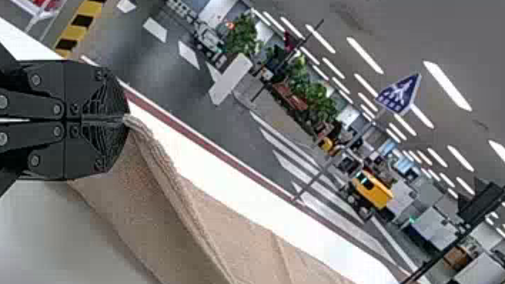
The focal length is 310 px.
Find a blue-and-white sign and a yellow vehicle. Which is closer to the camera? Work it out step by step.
Blue-and-white sign: pixel (395, 97), depth ~ 333.5 cm
Yellow vehicle: pixel (367, 196), depth ~ 592.0 cm
Compare the depths: 333.5 < 592.0
Closer to the camera: blue-and-white sign
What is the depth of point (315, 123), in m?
7.40
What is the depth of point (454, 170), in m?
6.28
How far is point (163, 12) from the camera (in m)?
7.60
